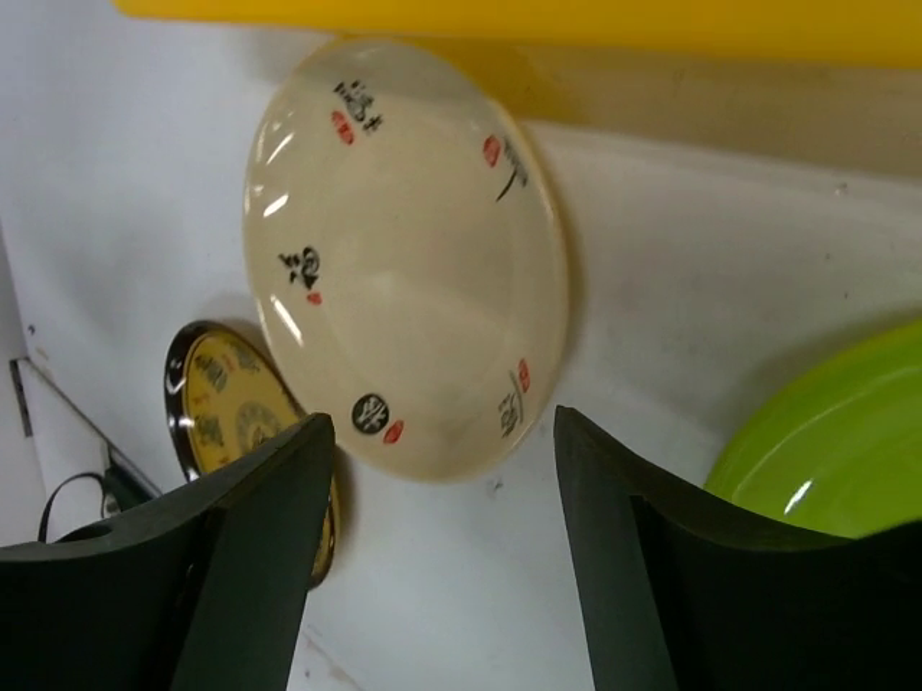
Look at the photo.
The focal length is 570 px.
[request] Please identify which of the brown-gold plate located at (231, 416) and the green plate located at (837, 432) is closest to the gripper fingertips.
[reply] The green plate
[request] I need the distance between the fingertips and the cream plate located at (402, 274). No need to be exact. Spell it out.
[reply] Seven centimetres
